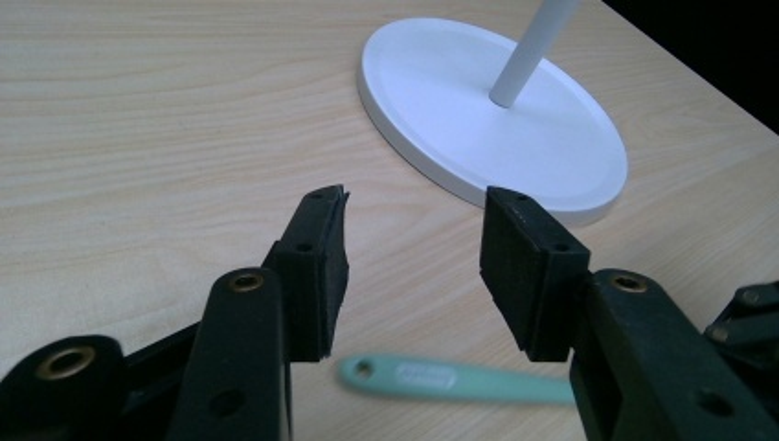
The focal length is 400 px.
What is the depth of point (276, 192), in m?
0.194
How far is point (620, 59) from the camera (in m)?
0.455
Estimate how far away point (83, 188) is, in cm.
16.5
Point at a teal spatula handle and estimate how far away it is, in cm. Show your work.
Location: (384, 373)
Opposite edges: (455, 398), (458, 364)
Apparent size = sqrt((458 - 455)**2 + (398 - 364)**2) = 34 px
Actual size ~ 1.3 cm
Distance = focal length * actual size / apparent size = 400 * 1.3 / 34 = 15.3 cm
